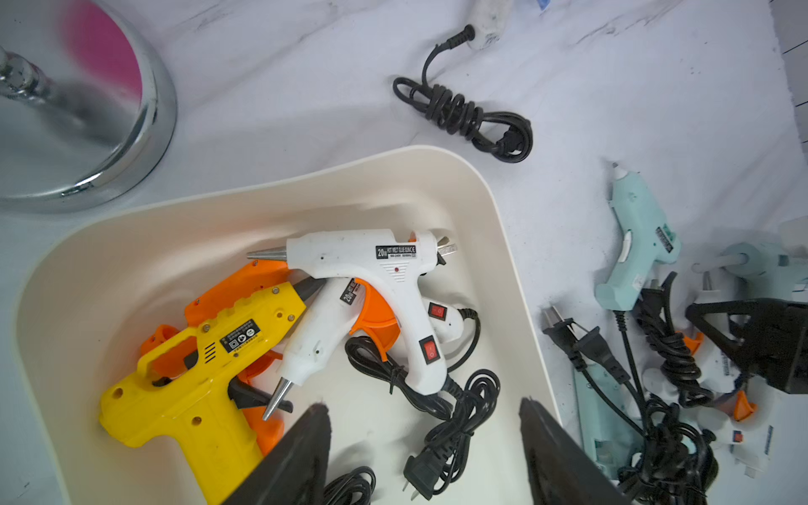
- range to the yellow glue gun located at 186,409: 15.8 cm
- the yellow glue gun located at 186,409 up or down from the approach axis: down
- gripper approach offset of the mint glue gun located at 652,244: 19.8 cm
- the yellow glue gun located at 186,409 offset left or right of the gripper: 12.9 cm to the left
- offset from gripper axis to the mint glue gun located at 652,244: 23.9 cm to the right and 3.4 cm down
